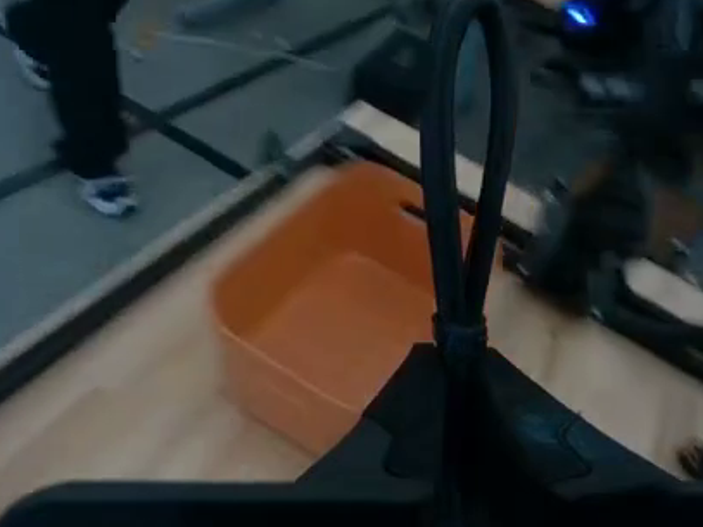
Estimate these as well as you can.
> Does point column 120, row 28 fall at a range of less than 480cm from the camera? Reply YES or NO.
YES.
> Does point column 358, row 246 fall at a range of less than 34cm from the camera? Reply YES or NO.
NO.
> Does point column 468, row 365 fall at a range of less than 20cm from the camera? Reply YES or NO.
YES.
> Does the orange bin at column 337, row 320 fall at a range of less than 40cm from the camera? Reply YES or NO.
NO.
> Does point column 493, row 323 fall at a range of less than 200cm from the camera? Reply YES or NO.
YES.
